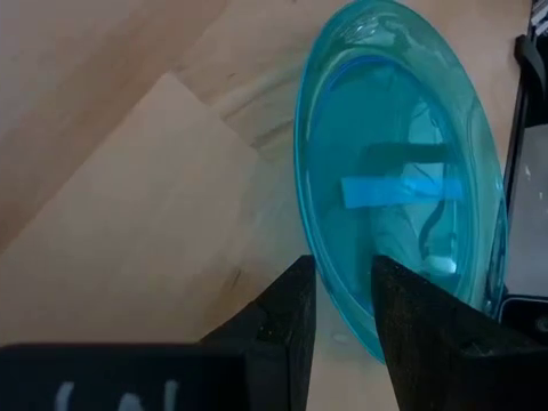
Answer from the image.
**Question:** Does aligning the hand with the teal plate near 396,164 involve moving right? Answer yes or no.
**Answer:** Yes

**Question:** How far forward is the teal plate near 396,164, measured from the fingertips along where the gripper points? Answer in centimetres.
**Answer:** 7.0 cm

